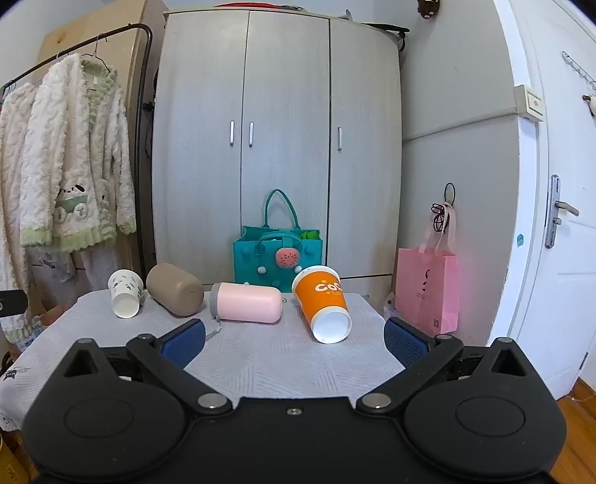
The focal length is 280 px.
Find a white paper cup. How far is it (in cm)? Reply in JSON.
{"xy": [125, 285], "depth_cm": 42.6}
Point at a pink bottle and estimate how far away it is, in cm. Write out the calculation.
Pixel: (230, 301)
Edge pixels: (209, 299), (281, 306)
Size in the image = √((281 − 209)² + (306 − 299)²) = 72 px
Physical size ≈ 11.7 cm
Depth = focal length × physical size / size in the image = 280 × 11.7 / 72 = 45.5 cm
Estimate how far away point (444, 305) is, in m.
0.778
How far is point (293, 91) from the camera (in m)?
0.956
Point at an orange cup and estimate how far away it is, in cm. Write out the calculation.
Pixel: (317, 288)
Edge pixels: (303, 314), (343, 295)
Size in the image = √((343 − 303)² + (314 − 295)²) = 44 px
Physical size ≈ 6.8 cm
Depth = focal length × physical size / size in the image = 280 × 6.8 / 44 = 43.3 cm
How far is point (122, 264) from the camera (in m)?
1.045
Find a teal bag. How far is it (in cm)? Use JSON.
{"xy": [270, 256], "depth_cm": 89.9}
